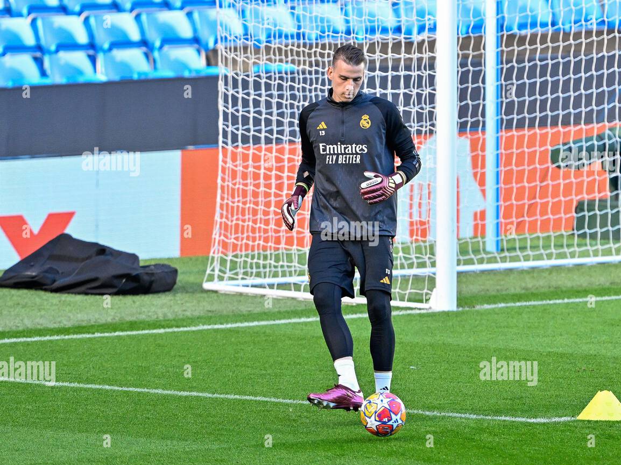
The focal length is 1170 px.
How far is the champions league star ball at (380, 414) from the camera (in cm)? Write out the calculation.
Endpoints: (359, 414), (406, 414)
Physical span ≈ 19.3 cm
Apparent span = 406 - 359 = 47 px
Distance = focal length * physical span / apparent span = 1170 * 19.3 / 47 = 480.4 cm
